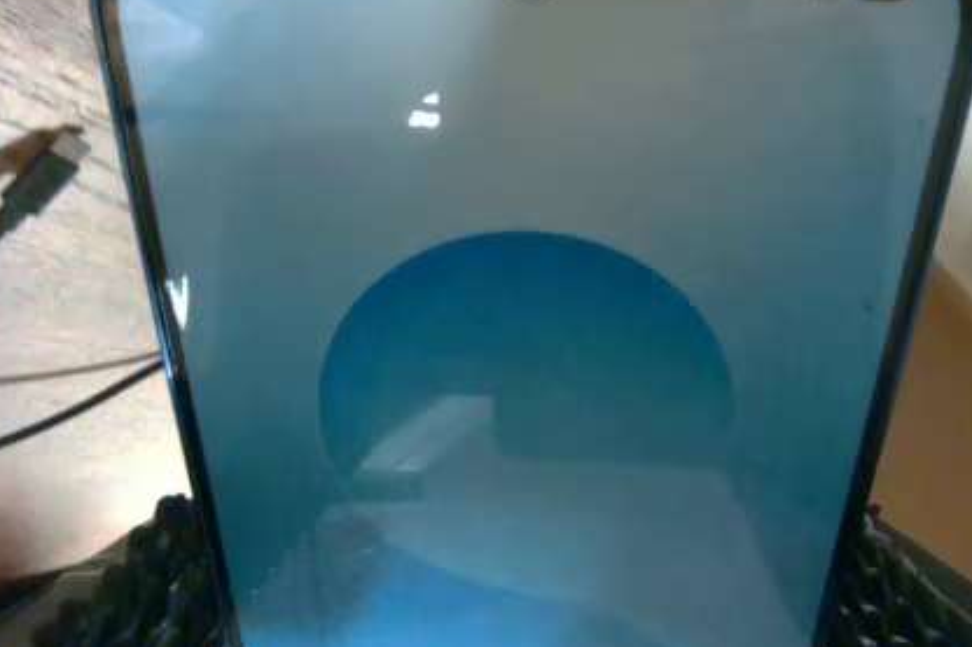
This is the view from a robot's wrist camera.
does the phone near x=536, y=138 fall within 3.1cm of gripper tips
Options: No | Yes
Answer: No
